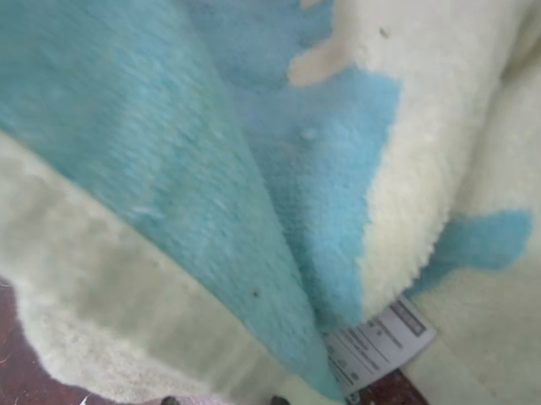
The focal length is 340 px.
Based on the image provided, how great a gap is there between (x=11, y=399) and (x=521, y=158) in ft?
0.825

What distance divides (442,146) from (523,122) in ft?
0.074

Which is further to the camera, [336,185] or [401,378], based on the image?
[401,378]

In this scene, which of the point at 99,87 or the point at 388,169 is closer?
the point at 99,87

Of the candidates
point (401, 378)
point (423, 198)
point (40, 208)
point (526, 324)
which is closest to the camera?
point (40, 208)

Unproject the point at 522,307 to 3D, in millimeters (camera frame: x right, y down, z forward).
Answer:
(65, 26, 98)

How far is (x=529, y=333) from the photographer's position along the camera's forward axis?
10.0 centimetres

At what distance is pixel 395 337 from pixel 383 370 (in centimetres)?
1.1

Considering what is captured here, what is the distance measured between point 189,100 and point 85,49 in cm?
2.0

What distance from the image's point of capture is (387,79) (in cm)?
8.8

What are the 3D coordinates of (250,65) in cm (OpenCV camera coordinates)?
(-0.8, -4.2, 11.5)

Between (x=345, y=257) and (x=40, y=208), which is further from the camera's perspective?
(x=345, y=257)

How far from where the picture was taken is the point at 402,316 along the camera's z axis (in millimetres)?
114

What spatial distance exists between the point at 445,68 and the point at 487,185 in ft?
0.087

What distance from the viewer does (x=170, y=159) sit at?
6.0 centimetres

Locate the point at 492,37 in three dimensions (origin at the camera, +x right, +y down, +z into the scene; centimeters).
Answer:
(4.4, -3.1, 7.9)

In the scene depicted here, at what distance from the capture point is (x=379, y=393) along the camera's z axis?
12.3 cm

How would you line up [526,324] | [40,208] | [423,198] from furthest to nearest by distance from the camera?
[526,324], [423,198], [40,208]

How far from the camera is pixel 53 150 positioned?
4.8 cm

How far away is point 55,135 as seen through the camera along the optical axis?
0.159 ft

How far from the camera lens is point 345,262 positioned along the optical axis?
3.16 inches

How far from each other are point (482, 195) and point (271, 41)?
0.077m

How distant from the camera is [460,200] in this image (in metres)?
0.086
